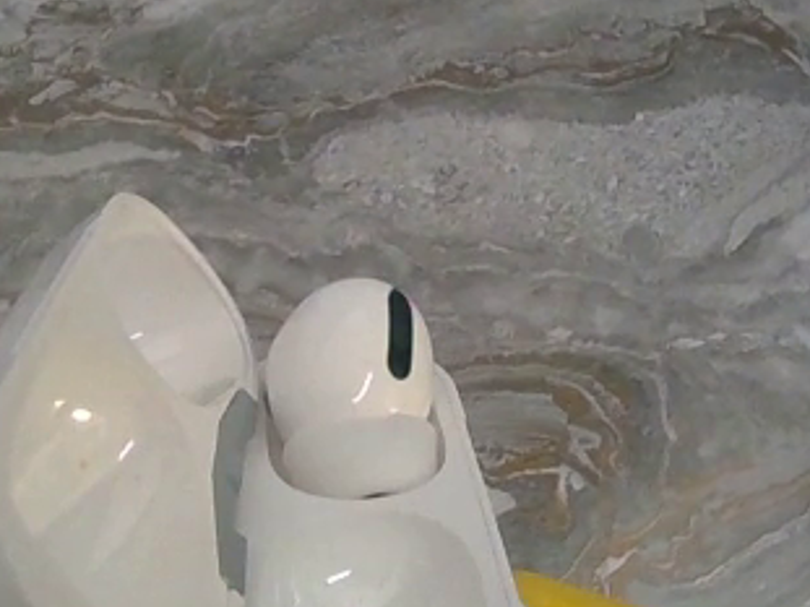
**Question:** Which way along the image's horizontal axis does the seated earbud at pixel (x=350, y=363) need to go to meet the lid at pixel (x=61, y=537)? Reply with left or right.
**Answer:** Left

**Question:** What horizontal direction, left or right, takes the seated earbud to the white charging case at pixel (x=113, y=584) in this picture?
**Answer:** Left

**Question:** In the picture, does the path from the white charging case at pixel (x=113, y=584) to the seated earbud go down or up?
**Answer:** Up

